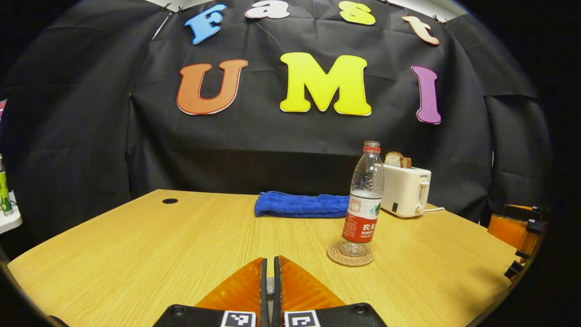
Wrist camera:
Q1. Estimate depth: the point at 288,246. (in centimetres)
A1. 32.9 cm

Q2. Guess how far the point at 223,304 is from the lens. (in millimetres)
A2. 72 mm

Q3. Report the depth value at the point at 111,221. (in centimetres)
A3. 29.8 cm

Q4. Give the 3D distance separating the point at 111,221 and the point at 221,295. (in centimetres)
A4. 45.7 cm

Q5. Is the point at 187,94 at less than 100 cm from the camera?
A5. yes

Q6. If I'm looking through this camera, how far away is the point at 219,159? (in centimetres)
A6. 67.7 cm

